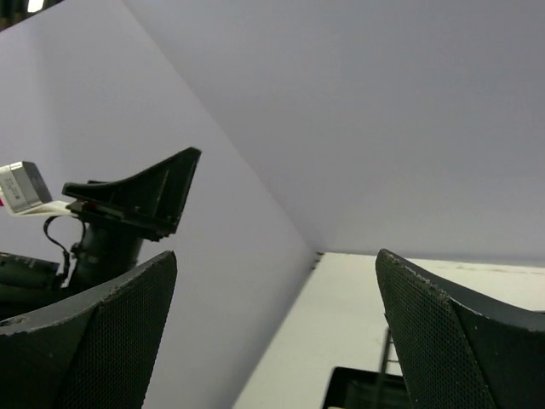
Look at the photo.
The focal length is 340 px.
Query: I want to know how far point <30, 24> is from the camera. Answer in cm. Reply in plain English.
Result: The depth of point <30, 24> is 65.5 centimetres.
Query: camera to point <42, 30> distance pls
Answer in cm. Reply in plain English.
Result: From the look of it, point <42, 30> is 66.7 centimetres from the camera.
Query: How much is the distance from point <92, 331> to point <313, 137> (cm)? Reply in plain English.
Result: The real-world distance between point <92, 331> and point <313, 137> is approximately 71.7 centimetres.
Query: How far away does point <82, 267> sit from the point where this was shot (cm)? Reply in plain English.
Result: From the lens, point <82, 267> is about 32.9 centimetres away.
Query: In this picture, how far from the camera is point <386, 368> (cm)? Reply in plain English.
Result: The distance from the camera to point <386, 368> comes out to 40.2 centimetres.
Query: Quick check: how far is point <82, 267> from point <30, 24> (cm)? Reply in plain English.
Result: The 3D distance between point <82, 267> and point <30, 24> comes to 61.2 centimetres.
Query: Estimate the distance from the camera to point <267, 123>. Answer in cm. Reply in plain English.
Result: The camera is separated from point <267, 123> by 81.0 centimetres.
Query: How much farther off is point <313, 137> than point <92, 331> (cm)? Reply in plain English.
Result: Point <313, 137> is more remote from the camera than point <92, 331> by 67.9 centimetres.
